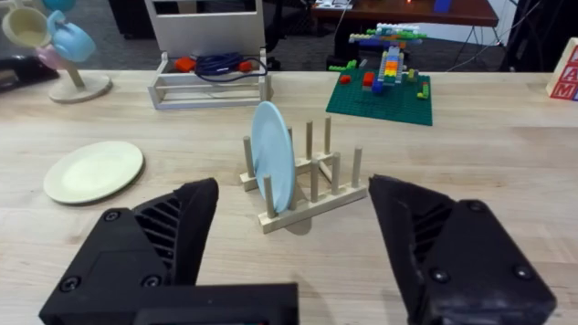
> Compared with point <336, 271>, is the green brick baseplate at <382, 92> closer to the camera?
No.
> Please determine how far apart point <446, 64> and the green brick baseplate at <382, 92> are.
1904 millimetres.
> What's the z-distance of point <225, 74> from the camera?
544 millimetres.
> How far does point <446, 64> lie from the point of view of this shot?
2168 millimetres.
> Tell me if point <24, 303> is nearer to the camera than 670 millimetres.
Yes.
